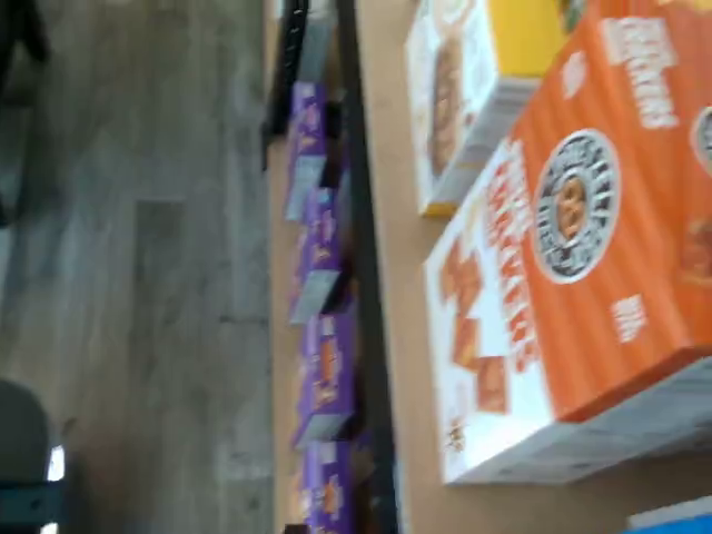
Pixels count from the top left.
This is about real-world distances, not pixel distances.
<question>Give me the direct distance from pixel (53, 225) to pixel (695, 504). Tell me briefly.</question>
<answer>Looks like 111.6 cm.</answer>
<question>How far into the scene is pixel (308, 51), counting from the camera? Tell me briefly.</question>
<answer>Close to 113.6 cm.</answer>
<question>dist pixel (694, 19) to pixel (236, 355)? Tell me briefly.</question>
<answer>Straight line: 97.5 cm.</answer>
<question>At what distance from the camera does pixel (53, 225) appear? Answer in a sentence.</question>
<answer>It's 117.3 cm away.</answer>
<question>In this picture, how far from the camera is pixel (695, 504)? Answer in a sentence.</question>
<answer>It's about 33.0 cm away.</answer>
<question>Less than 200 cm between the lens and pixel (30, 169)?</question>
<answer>yep</answer>
